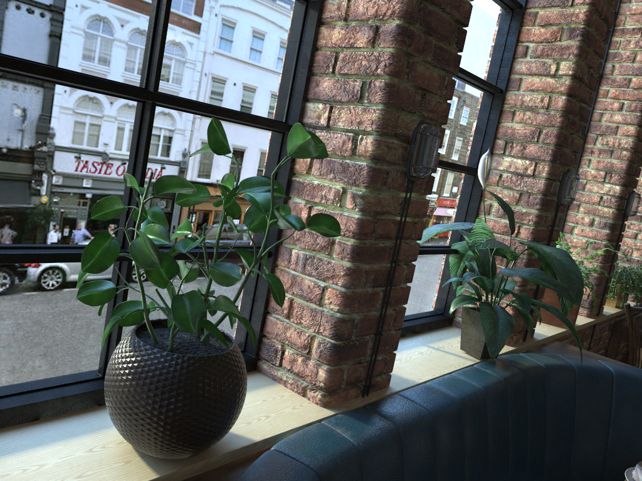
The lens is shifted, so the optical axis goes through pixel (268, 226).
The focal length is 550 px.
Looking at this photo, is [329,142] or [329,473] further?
[329,142]

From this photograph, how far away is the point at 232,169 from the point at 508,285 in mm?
1266

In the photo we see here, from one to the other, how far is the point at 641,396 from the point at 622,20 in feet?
6.84

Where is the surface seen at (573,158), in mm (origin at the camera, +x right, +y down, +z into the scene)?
(1281, -284, 2323)

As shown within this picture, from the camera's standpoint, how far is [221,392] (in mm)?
1013

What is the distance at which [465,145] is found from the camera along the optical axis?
2240 mm

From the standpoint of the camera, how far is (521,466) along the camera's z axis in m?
1.90

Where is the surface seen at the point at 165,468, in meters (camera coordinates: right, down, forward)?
(-0.19, 0.45, 1.02)

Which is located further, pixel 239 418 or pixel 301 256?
pixel 301 256

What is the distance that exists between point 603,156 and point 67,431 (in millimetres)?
3151

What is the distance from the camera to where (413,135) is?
138 centimetres

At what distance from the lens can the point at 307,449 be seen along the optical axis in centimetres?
117

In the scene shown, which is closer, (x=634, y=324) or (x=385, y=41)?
(x=385, y=41)

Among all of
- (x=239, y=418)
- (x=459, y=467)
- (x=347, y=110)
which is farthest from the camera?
(x=459, y=467)

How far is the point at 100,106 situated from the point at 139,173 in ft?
0.52

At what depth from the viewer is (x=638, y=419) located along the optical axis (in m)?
2.14

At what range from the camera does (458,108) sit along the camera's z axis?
213 centimetres

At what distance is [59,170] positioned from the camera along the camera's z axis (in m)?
1.07

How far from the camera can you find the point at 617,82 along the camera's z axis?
308cm

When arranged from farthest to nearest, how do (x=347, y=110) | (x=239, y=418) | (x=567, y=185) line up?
(x=567, y=185), (x=347, y=110), (x=239, y=418)

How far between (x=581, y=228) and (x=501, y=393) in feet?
5.93

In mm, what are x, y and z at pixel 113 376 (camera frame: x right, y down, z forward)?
(-288, 279, 1027)

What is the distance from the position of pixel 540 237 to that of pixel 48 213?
1941mm
